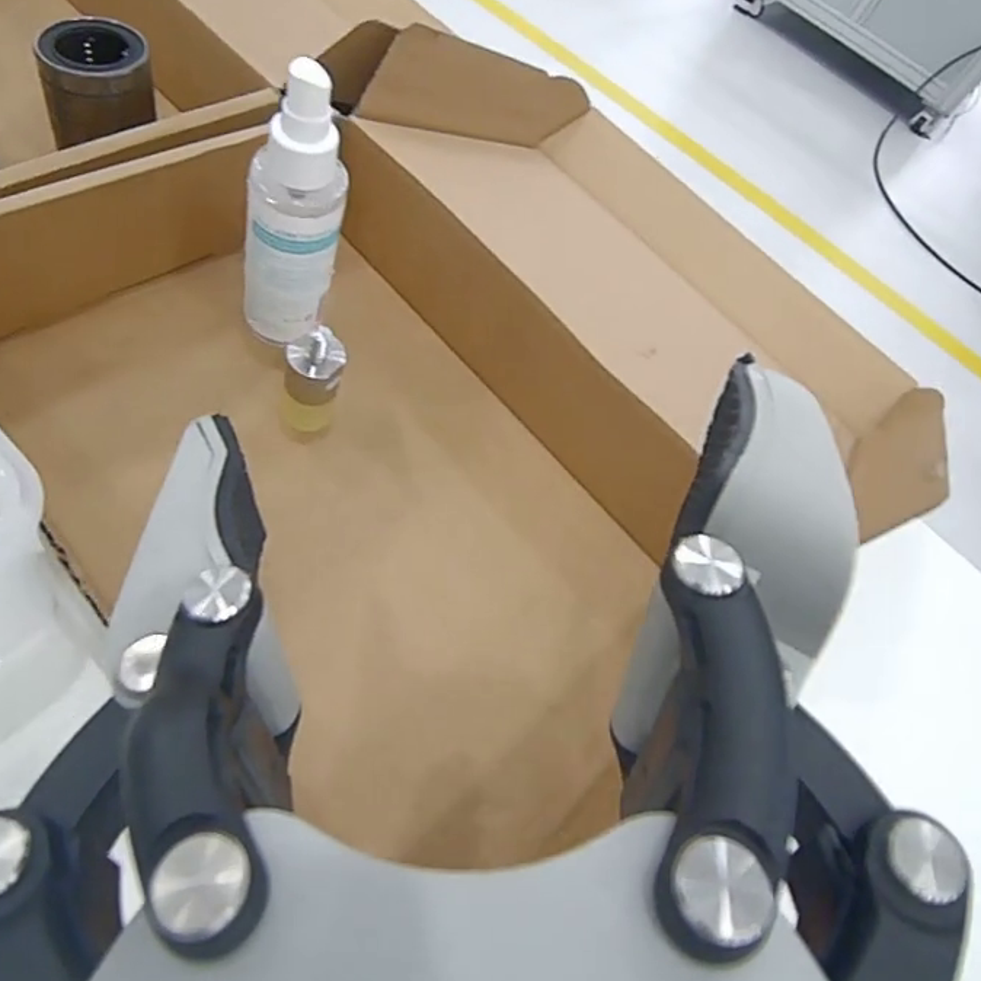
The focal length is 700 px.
From the lens, the white spray bottle is about 28 cm away.
The white spray bottle is roughly 4 cm across.
